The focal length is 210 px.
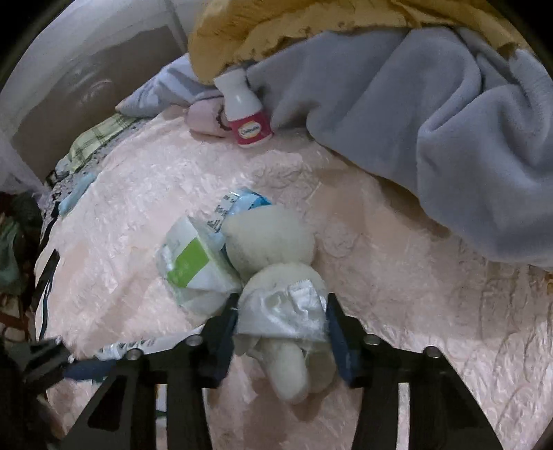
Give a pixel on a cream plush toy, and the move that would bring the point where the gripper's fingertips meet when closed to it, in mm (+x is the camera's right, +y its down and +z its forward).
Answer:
(272, 262), offset (-4, -26, -10)

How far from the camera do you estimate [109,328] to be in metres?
0.155

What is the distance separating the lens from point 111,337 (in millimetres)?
149

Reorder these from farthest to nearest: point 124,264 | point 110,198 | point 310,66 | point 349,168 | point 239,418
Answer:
point 110,198
point 124,264
point 349,168
point 310,66
point 239,418

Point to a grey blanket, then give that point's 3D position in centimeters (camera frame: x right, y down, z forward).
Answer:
(431, 131), at (7.0, -5.1, 6.8)

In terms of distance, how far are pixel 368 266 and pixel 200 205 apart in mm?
178

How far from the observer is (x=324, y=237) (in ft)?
0.488

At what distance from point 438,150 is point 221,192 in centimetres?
20.1

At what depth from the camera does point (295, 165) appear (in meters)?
0.194

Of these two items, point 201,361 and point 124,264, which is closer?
point 201,361

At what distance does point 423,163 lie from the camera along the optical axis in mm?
82

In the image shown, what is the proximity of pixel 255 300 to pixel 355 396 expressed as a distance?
7.5cm

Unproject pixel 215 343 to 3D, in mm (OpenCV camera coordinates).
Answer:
(-24, 38, 74)

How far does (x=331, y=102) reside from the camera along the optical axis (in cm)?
14.1

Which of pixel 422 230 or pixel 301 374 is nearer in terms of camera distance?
pixel 301 374

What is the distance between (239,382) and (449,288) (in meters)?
0.145

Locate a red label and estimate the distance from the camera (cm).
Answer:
[250, 131], 24.3 cm

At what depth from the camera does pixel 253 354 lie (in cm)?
9.5

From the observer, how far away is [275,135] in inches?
9.69

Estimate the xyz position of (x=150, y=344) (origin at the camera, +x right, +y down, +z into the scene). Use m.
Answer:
(-0.102, 0.081, 0.135)

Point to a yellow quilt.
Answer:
(311, 24)
